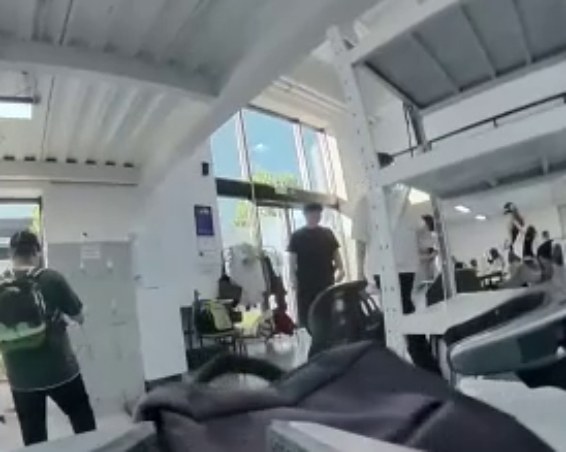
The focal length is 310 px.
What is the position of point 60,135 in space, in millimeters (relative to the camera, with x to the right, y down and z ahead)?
(-2174, -1015, 2639)

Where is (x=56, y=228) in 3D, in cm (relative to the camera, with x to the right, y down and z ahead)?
(-253.1, -5.3, 295.2)

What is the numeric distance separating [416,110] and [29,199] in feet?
12.972

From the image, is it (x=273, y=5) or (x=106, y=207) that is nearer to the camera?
(x=273, y=5)

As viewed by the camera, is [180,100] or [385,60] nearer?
[385,60]

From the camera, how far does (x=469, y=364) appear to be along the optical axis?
207 millimetres

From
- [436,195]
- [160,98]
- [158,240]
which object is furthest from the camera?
[158,240]

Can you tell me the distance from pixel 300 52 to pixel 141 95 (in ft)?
4.566

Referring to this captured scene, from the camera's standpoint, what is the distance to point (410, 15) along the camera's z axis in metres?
0.876

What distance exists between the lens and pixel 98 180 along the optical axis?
337.0 cm

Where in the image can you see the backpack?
(364, 405)

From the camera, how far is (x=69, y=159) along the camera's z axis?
314.6 cm

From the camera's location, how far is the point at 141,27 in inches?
70.67

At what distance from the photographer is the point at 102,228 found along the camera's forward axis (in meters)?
3.308

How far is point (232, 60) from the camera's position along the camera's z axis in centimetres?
235.3

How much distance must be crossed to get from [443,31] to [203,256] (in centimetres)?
379.0

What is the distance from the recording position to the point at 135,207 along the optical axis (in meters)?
3.679

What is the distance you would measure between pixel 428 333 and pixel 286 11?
205.0 centimetres
